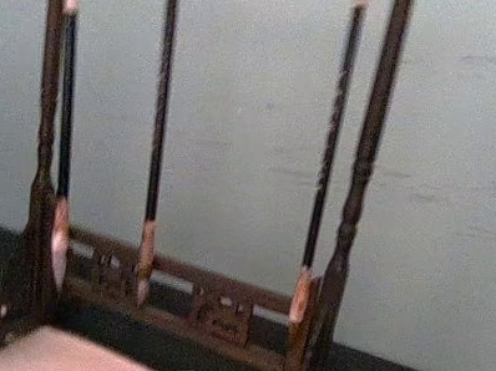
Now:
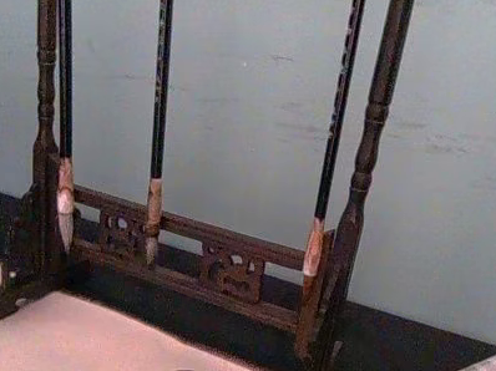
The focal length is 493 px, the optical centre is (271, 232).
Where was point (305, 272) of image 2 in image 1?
[292, 317]
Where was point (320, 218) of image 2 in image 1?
[308, 265]
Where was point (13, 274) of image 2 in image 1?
[3, 310]
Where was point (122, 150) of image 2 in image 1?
[116, 187]
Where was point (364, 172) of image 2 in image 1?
[350, 223]
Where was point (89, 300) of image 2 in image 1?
[78, 338]
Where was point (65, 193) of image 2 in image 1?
[60, 232]
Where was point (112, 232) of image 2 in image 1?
[105, 271]
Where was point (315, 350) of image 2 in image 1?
out of view
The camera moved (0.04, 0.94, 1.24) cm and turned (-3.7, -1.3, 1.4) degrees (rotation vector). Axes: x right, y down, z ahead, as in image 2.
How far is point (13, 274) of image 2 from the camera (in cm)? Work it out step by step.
Match in image 1: (3, 310)
Lens distortion: small
With the camera's turn undone = (3, 310) rotated by (3.7, 1.3, -1.4) degrees = (21, 283)
Disparity in y = 283 − 274 = 9 px, too small to triangulate
Estimated depth ≈ 39.8 cm
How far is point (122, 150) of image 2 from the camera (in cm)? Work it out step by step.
Match in image 1: (116, 187)
Lens distortion: small
With the camera's turn undone = (116, 187) rotated by (3.7, 1.3, -1.4) degrees = (126, 159)
Disparity in y = 159 − 150 = 9 px, too small to triangulate
Estimated depth ≈ 55.8 cm
